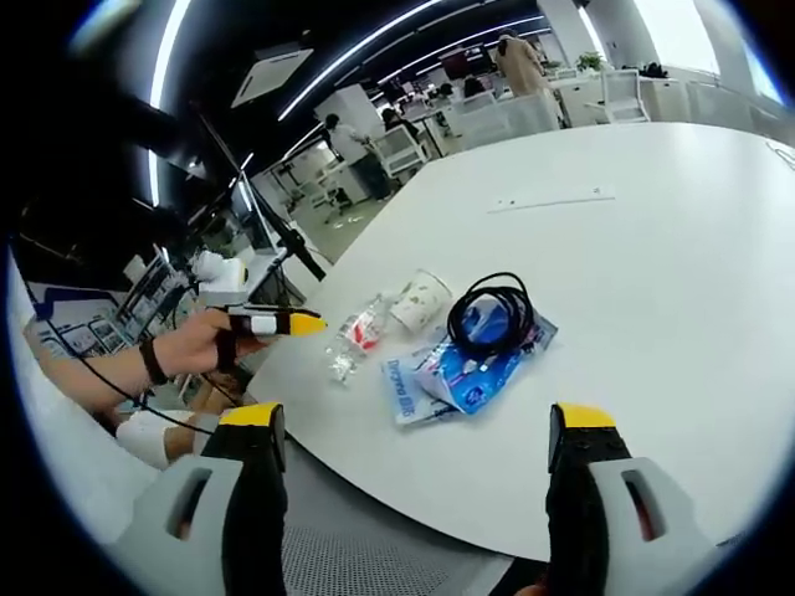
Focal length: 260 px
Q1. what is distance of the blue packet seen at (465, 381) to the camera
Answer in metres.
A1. Somewhere near 0.273m.

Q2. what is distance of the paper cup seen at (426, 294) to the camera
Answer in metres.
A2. Somewhere near 0.372m.

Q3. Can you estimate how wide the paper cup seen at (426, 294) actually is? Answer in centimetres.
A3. I'd say 8.0cm.

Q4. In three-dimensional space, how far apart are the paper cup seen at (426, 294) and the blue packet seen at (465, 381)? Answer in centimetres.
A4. It's about 14.1cm.

